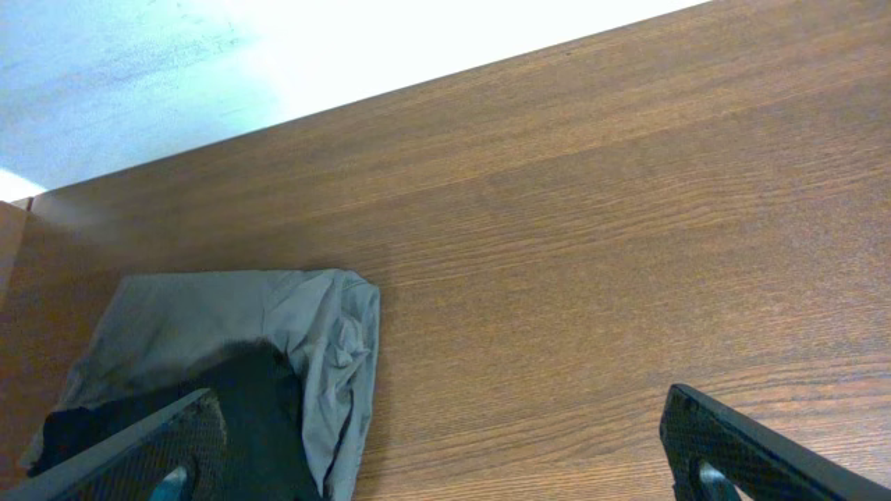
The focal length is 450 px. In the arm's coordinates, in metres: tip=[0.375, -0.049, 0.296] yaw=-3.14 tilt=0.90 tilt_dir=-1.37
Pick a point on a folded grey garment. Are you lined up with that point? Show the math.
Folded grey garment: pixel (265, 334)
Spot straight below the gripper: (532, 442)
Gap right in the image ≈ -0.232 m
Gap up in the image ≈ 0.087 m
Image right, in the arm's axes = (cos(yaw), sin(yaw)) = (cos(-3.14), sin(-3.14)) = (-1.000, -0.002)
Image up, in the arm's axes = (-sin(yaw), cos(yaw)) = (0.002, -1.000)
Move = gap right · image right + gap up · image up = -0.232 · (-1.000, -0.002) + 0.087 · (0.002, -1.000) = (0.232, -0.087) m
Goal = tip + move = (0.375, -0.049) + (0.232, -0.087) = (0.607, -0.136) m
Length of the move = √(0.232² + (-0.087)²) = 0.248 m
Lined up (within 0.02 m)? 0.248 ≥ 0.02, so no
